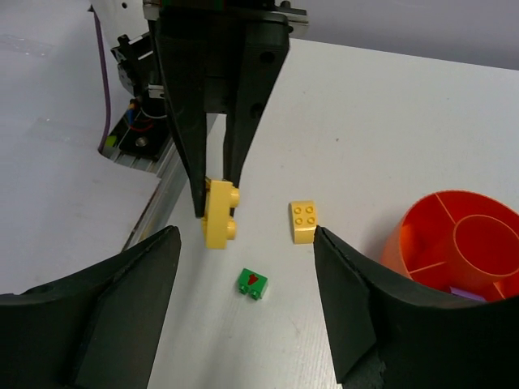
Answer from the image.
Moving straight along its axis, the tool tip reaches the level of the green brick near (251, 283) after 3.0 inches.
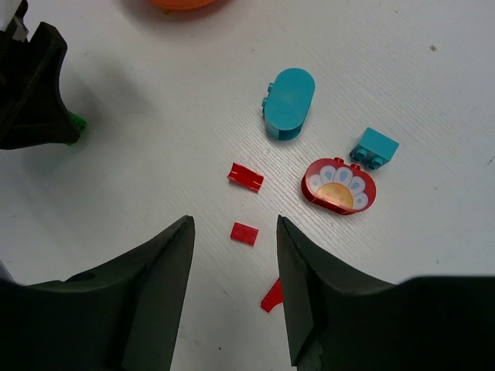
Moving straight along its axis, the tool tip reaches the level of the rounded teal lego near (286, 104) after 6.2 inches.
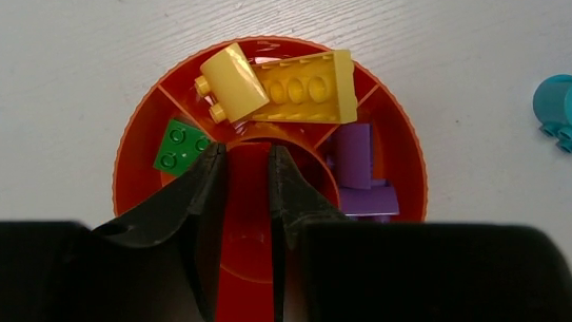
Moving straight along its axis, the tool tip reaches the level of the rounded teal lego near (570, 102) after 3.1 inches.
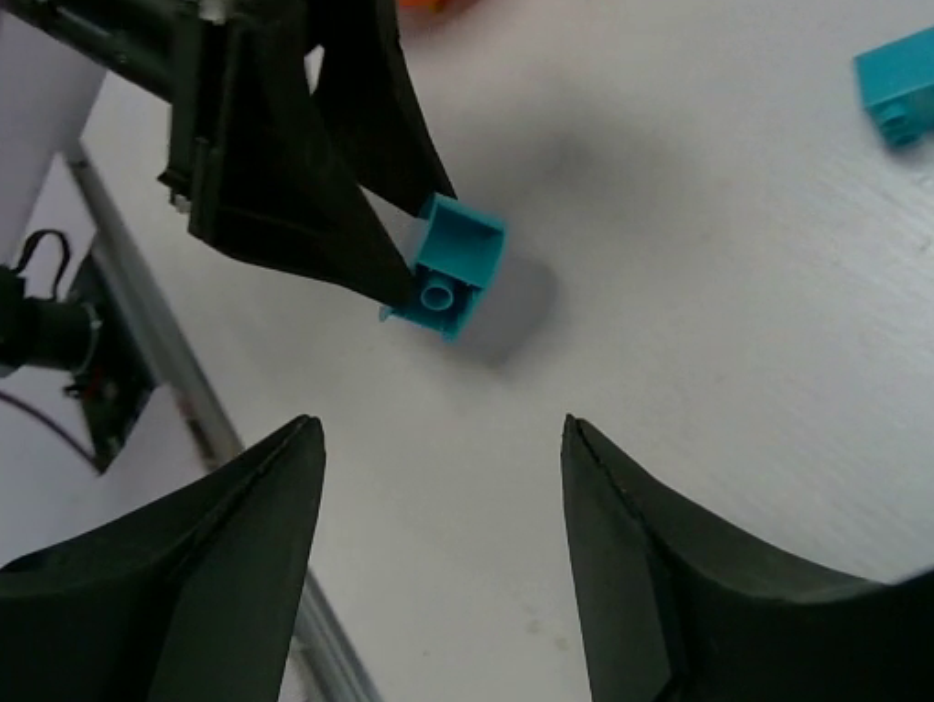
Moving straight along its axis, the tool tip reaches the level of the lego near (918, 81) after 4.8 inches.
